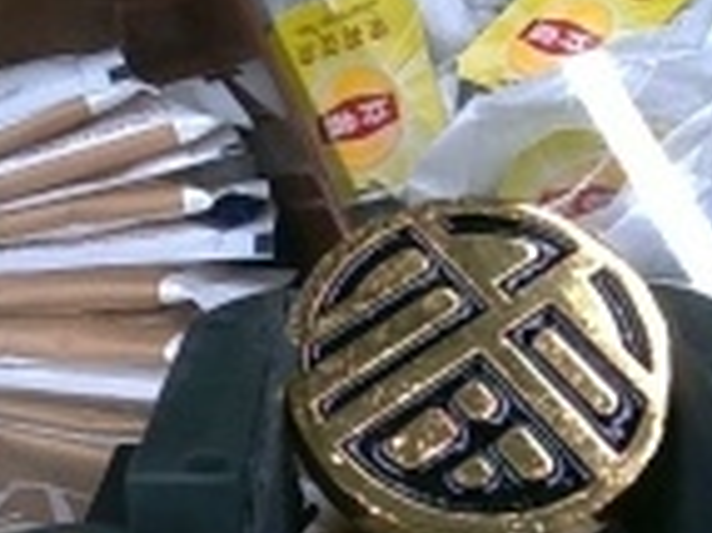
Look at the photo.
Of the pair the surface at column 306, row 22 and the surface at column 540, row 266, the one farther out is the surface at column 306, row 22.
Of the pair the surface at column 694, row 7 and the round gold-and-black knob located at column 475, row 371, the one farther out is the surface at column 694, row 7.
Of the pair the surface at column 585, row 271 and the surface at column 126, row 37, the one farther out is the surface at column 126, row 37.
